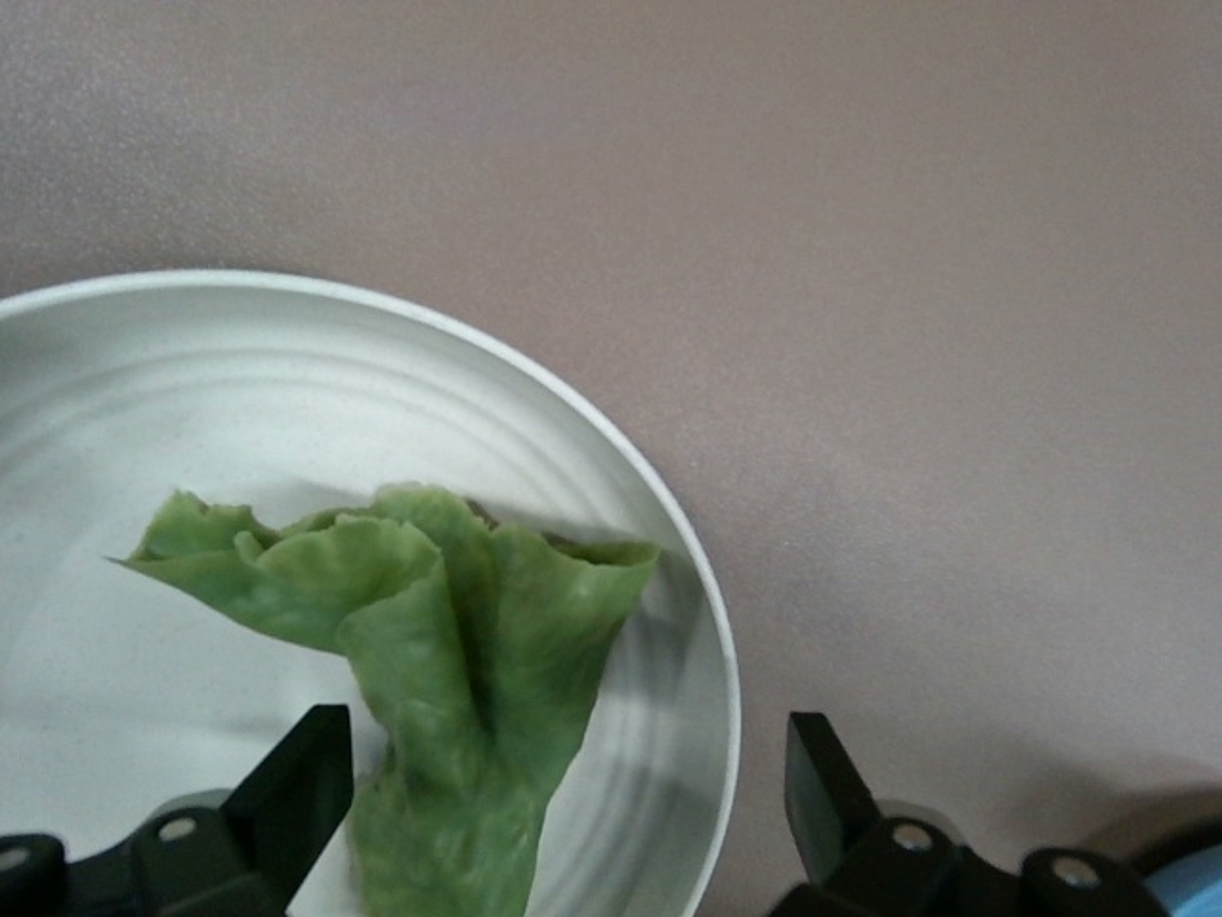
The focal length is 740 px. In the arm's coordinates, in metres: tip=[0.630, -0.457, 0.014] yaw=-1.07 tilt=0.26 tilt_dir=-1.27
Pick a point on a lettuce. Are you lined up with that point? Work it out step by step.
Lettuce: at (449, 669)
Where the gripper would land: (570, 746)
Gap right in the picture ≈ -0.026 m
Gap up in the picture ≈ 0.026 m
Picture right, in the arm's axes = (cos(yaw), sin(yaw)) = (cos(-1.07), sin(-1.07)) = (0.480, -0.877)
Picture up, in the arm's axes = (-sin(yaw), cos(yaw)) = (0.877, 0.480)
Move = gap right · picture right + gap up · picture up = -0.026 · (0.480, -0.877) + 0.026 · (0.877, 0.480) = (0.010, 0.035) m
Target = tip + move = (0.630, -0.457) + (0.010, 0.035) = (0.640, -0.422) m
Length of the move = √(0.010² + 0.035²) = 0.036 m
Lined up (within 0.02 m)? 0.036 ≥ 0.02, so no
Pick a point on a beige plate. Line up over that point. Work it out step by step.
Beige plate: at (230, 363)
Where the gripper would land: (570, 746)
Gap right in the picture ≈ -0.065 m
Gap up in the picture ≈ 0.086 m
Picture right, in the arm's axes = (cos(yaw), sin(yaw)) = (cos(-1.07), sin(-1.07)) = (0.480, -0.877)
Picture up, in the arm's axes = (-sin(yaw), cos(yaw)) = (0.877, 0.480)
Move = gap right · picture right + gap up · picture up = -0.065 · (0.480, -0.877) + 0.086 · (0.877, 0.480) = (0.044, 0.098) m
Target = tip + move = (0.630, -0.457) + (0.044, 0.098) = (0.674, -0.359) m
Length of the move = √(0.044² + 0.098²) = 0.107 m
Lined up already (within 0.02 m)? 0.107 ≥ 0.02, so no
